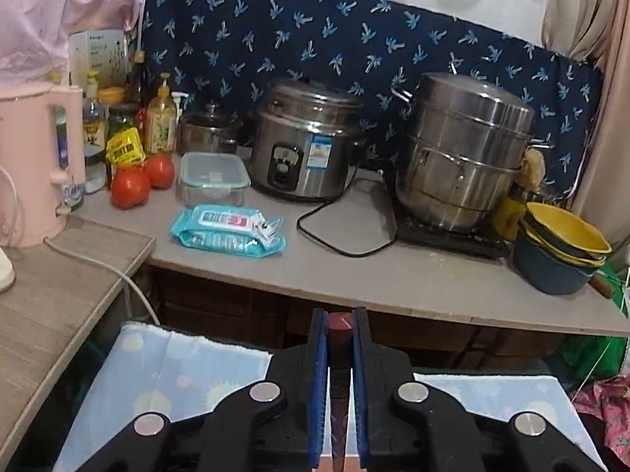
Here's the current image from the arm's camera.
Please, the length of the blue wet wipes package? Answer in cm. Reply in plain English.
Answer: Measured end to end, the blue wet wipes package is approximately 19.9 centimeters.
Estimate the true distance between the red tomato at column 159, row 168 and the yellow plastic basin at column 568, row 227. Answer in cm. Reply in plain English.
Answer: Going straight from the red tomato at column 159, row 168 to the yellow plastic basin at column 568, row 227 covers 98.1 centimeters.
